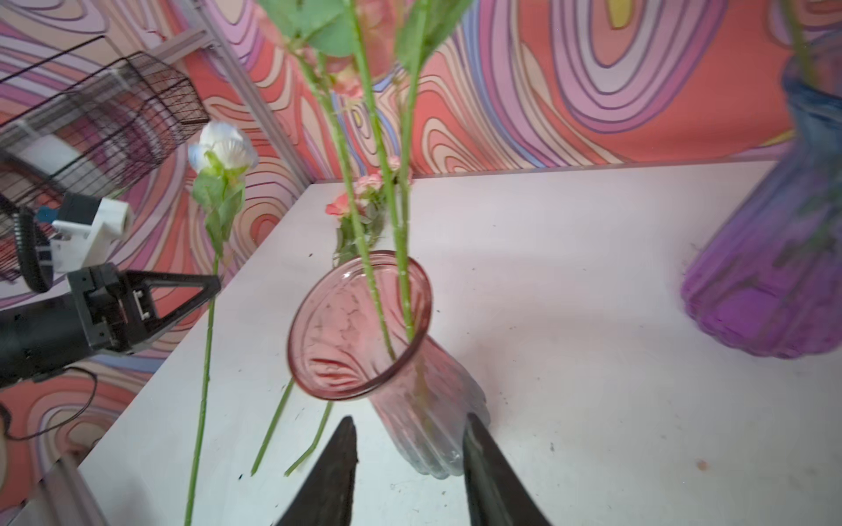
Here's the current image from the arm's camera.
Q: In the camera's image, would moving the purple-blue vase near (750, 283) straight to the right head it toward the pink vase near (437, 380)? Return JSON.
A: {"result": "no"}
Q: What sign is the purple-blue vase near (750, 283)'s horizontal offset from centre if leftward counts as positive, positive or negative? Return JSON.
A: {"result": "negative"}
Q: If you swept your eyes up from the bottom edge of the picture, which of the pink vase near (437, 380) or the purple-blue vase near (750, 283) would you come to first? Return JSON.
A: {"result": "the pink vase"}
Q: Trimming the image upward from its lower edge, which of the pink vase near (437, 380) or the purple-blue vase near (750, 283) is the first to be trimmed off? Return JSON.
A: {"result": "the pink vase"}
